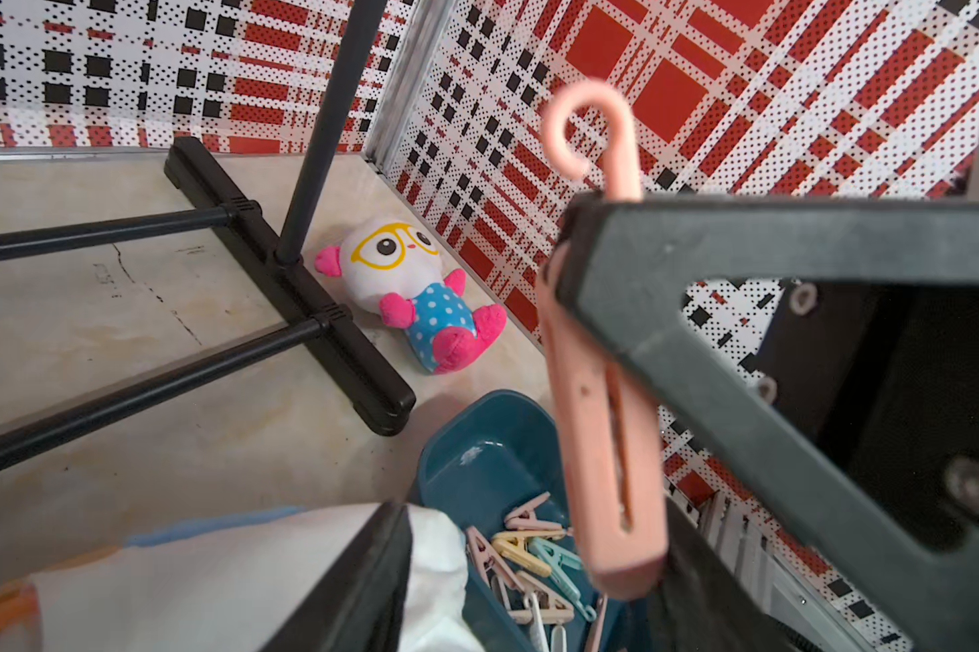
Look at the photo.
[request] Distance, please: fingertips to the blue bin at (492, 459). Report lengths in inches. Reply in plain English.
[reply] approx 15.2 inches
[request] Compute the lateral displacement of the pink clothespin at (608, 423) from the center of the fingertips. Report lengths in inches. Reply in plain English.
[reply] Close to 0.5 inches to the right.
[request] How much do I need to move up or down, in my own frame, to center the gripper on the pink clothespin at (608, 423), in inches? Reply in plain English.
[reply] 1.5 inches up in the tool frame.
